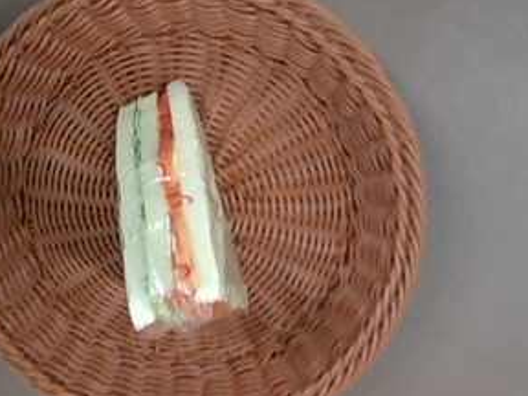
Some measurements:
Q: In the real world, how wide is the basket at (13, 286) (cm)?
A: 28.7 cm
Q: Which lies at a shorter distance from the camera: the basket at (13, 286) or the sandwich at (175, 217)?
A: the sandwich
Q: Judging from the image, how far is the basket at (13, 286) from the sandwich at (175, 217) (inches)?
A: 6.0 in
